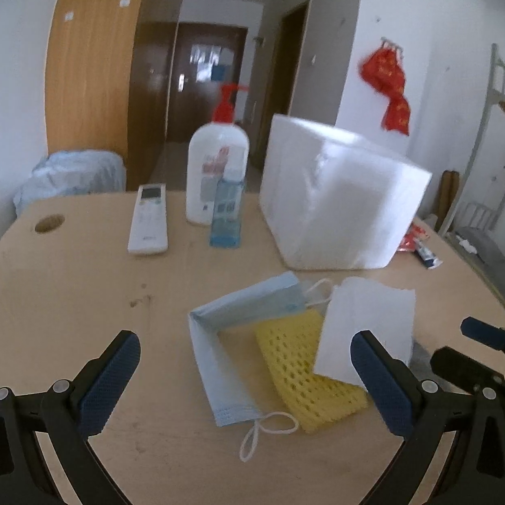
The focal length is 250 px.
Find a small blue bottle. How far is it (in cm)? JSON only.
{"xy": [226, 224], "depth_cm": 30.8}
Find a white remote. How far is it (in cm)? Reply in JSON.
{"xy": [149, 235], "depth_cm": 29.4}
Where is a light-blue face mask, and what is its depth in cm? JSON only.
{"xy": [280, 296], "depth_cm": 19.4}
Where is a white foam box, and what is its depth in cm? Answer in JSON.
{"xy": [341, 199], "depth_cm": 24.6}
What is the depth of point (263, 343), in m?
0.200
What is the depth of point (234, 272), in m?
0.290
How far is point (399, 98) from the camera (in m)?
1.173
